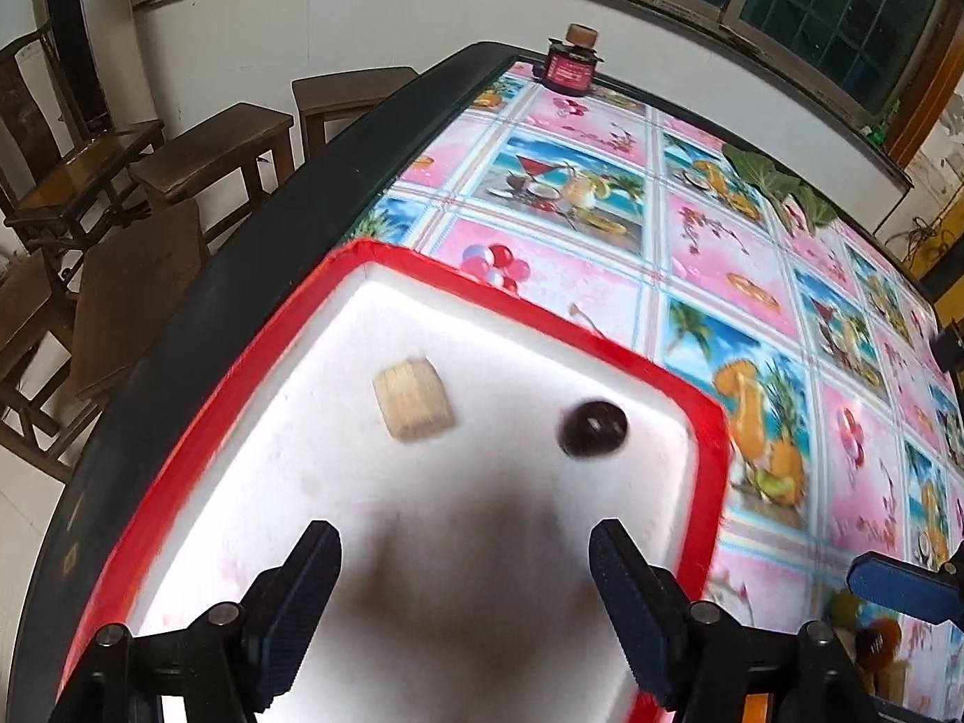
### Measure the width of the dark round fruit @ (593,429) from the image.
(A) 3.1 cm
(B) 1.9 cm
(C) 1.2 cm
A

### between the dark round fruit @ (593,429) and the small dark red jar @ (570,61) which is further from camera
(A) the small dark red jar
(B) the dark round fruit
A

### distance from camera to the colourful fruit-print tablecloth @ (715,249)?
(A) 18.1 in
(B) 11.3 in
B

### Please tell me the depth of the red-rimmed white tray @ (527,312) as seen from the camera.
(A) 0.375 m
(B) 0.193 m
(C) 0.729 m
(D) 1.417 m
B

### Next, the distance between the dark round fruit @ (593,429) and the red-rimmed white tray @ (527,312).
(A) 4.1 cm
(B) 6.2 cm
B

